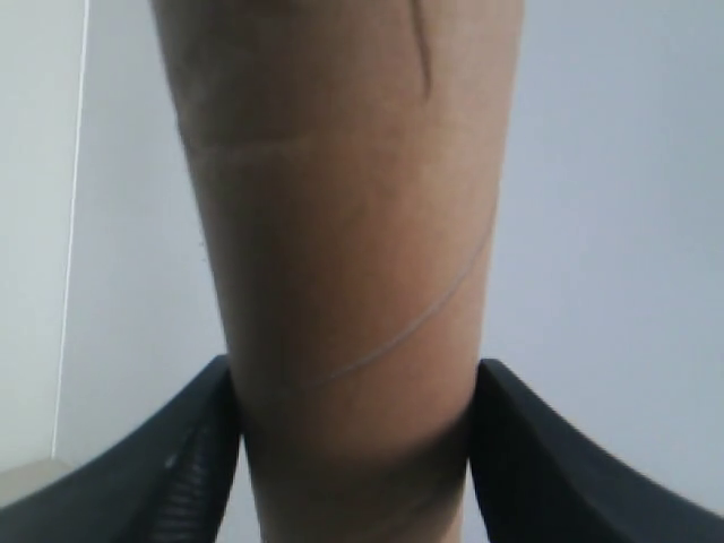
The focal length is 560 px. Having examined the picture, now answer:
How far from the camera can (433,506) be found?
0.109 metres

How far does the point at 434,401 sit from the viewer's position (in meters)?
0.098

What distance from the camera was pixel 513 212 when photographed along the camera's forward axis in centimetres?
57.6

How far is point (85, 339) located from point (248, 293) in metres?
0.975

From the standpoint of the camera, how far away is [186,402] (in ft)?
0.307

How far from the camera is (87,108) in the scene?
0.890 metres

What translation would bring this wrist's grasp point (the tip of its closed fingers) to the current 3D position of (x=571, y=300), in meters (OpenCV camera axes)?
(0.206, 0.019, 0.423)

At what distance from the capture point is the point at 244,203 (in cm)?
7.9

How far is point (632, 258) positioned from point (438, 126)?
503 millimetres

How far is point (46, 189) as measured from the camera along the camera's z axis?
2.866ft

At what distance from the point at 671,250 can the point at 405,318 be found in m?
0.492

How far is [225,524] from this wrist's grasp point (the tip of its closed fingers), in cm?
77.5

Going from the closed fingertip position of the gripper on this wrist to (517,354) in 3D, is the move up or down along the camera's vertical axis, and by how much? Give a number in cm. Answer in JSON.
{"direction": "down", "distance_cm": 7.7}

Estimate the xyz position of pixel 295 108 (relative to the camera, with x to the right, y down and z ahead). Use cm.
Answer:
(-0.8, -1.8, 7.0)

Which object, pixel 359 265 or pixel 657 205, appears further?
pixel 657 205

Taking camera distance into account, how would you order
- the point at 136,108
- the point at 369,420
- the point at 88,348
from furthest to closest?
1. the point at 88,348
2. the point at 136,108
3. the point at 369,420

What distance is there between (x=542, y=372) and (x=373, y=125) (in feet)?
1.755

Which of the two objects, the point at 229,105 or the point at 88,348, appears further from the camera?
the point at 88,348

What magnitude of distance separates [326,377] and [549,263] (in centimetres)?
50.5

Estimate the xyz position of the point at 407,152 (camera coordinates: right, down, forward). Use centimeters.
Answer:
(0.6, -1.3, 7.5)

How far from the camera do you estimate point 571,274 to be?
544 mm

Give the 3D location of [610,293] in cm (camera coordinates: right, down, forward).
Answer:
(23.4, 4.3, 52.6)

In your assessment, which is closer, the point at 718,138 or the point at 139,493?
the point at 139,493

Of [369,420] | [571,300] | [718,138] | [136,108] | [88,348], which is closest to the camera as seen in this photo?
[369,420]

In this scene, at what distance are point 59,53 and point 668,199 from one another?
82.3 centimetres

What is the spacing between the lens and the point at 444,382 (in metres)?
0.098

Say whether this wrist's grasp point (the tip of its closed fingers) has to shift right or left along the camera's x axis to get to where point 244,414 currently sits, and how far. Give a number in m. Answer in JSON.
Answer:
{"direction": "left", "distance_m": 0.021}
